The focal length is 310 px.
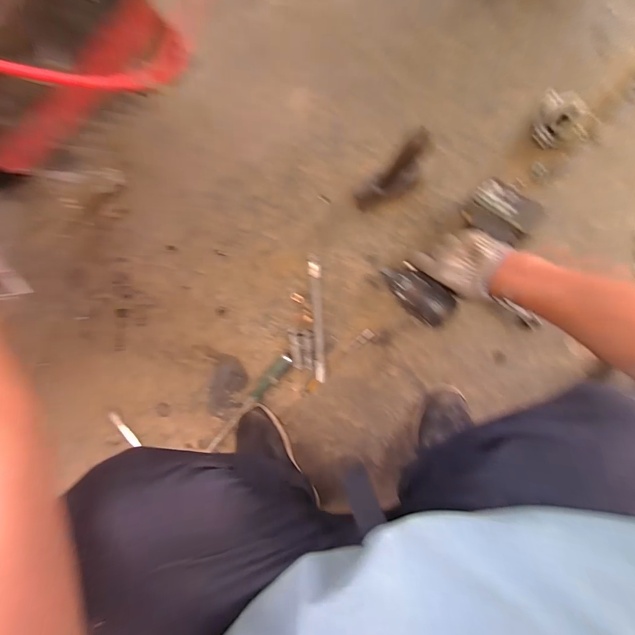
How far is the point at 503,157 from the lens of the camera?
55.8 cm

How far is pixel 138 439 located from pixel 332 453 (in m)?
0.411

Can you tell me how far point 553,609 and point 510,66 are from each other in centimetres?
71.5

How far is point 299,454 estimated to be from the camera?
24.95 inches

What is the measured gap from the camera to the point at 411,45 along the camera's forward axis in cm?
53.4

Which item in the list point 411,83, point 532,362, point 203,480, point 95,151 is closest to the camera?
point 203,480

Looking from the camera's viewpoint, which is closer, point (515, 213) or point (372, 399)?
point (515, 213)

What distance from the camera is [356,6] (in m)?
0.528

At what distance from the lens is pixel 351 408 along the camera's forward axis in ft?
2.014

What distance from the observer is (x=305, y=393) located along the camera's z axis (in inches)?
24.56

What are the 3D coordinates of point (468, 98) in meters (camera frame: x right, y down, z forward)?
(0.259, -0.375, 0.532)

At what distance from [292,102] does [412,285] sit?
1.219 ft

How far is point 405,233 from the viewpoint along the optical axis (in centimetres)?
58.4

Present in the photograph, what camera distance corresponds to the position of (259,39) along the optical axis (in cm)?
47.4

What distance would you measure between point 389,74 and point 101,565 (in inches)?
28.01

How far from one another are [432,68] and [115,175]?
59.7 cm

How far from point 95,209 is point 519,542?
2.452ft

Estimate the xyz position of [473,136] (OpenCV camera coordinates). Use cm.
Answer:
(27.6, -32.0, 54.7)

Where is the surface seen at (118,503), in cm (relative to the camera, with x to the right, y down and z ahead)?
(-14.9, 14.0, 23.2)

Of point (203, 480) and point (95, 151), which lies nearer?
point (203, 480)

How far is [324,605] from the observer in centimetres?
20.3

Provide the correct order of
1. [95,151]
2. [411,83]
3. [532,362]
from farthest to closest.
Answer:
[532,362] > [411,83] > [95,151]

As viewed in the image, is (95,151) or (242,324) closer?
(95,151)
